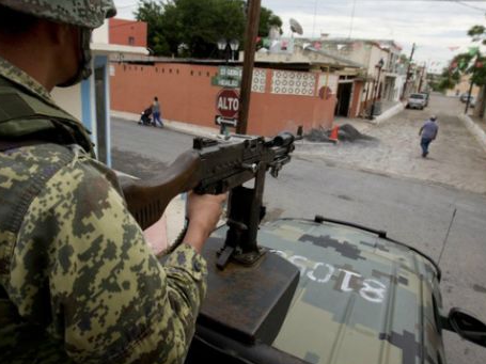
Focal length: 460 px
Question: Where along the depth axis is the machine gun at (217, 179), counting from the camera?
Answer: Around 1715 mm.

